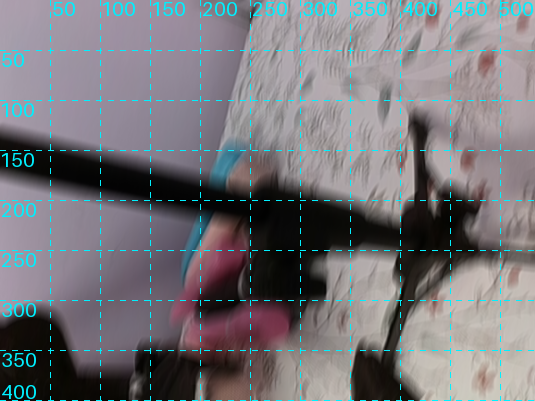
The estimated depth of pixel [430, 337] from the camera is 0.198m.
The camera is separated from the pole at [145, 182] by 0.082m.
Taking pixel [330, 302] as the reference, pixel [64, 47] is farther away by 0.193m.
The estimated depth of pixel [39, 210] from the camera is 0.484m.
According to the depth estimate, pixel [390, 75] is 0.275m from the camera.
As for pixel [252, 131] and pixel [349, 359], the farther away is pixel [252, 131].
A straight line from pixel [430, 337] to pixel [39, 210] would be 0.568m long.
